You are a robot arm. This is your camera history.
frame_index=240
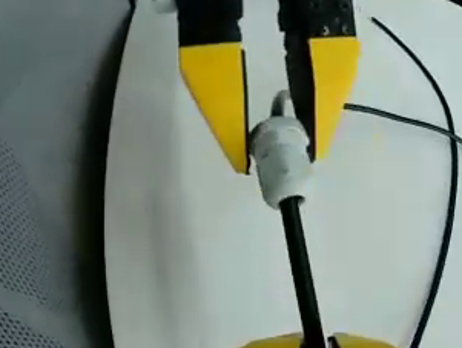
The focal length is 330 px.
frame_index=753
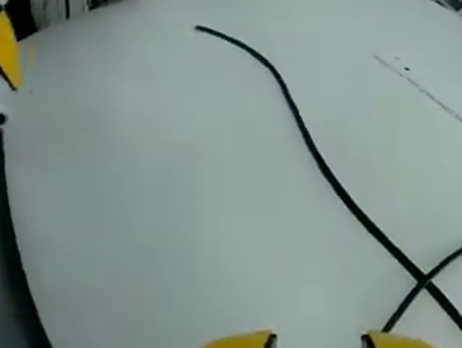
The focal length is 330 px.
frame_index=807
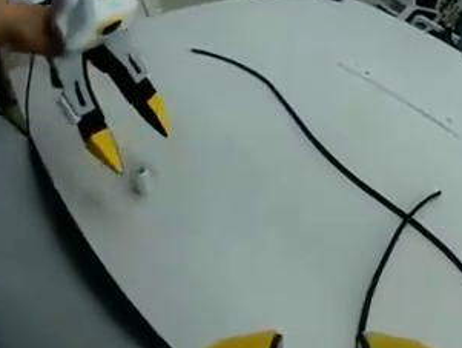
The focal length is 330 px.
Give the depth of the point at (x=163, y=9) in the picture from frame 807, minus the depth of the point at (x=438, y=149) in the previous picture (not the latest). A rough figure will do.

245 centimetres

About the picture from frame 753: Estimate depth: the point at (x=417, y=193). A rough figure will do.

30 centimetres

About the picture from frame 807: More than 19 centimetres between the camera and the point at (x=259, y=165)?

yes

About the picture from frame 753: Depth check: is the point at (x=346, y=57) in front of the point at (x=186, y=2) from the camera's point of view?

yes

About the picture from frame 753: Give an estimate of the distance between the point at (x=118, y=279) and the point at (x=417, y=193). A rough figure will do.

31 centimetres

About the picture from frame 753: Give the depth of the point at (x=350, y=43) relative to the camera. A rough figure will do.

52 centimetres

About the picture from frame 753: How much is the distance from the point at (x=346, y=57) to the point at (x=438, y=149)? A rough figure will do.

22 centimetres

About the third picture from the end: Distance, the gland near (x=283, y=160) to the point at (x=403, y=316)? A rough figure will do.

19 centimetres

